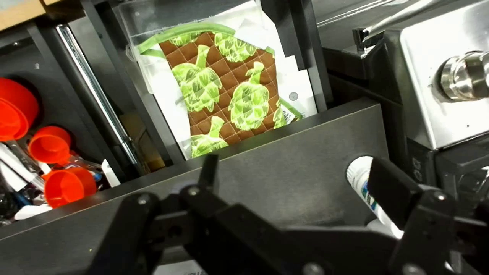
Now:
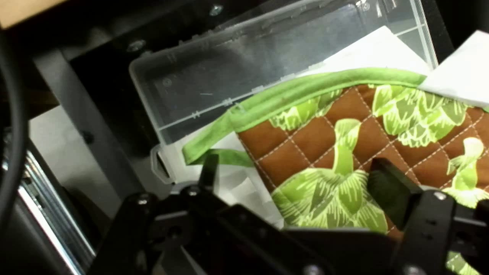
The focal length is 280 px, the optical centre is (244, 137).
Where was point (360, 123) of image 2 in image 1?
[209, 47]
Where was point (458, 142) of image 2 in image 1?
[251, 63]
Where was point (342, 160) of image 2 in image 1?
[200, 61]
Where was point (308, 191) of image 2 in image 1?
[184, 71]
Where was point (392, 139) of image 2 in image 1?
[223, 57]
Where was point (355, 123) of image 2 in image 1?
[207, 47]
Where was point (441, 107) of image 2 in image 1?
[245, 46]
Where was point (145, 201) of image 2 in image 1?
on the gripper
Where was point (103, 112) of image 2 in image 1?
[106, 27]
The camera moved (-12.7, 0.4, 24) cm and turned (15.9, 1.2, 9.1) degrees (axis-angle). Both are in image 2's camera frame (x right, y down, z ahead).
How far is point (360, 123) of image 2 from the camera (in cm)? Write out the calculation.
Match in image 1: (209, 47)
Lens distortion: small
Corrected for the turn = (209, 47) rotated by (-15.9, -1.2, -9.1) degrees = (198, 134)
Disparity in x = 198 - 360 = -162 px
Pixels from centre = 198 - 244 = -46 px
Depth = (focal length * move right - pixels from centre * move ahead) / disparity = (280 * (-12.7) - (-46) * 24) / (-162) = (-3556 - (-1104)) / (-162) = -2452 / (-162) = 15.1 cm
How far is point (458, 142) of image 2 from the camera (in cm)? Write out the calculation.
Match in image 1: (251, 63)
Lens distortion: small
Corrected for the turn = (251, 63) rotated by (-15.9, -1.2, -9.1) degrees = (240, 142)
Disparity in x = 240 - 458 = -218 px
Pixels from centre = 240 - 244 = -4 px
Depth = (focal length * move right - pixels from centre * move ahead) / disparity = (280 * (-12.7) - (-4) * 24) / (-218) = (-3556 - (-96)) / (-218) = -3460 / (-218) = 15.9 cm
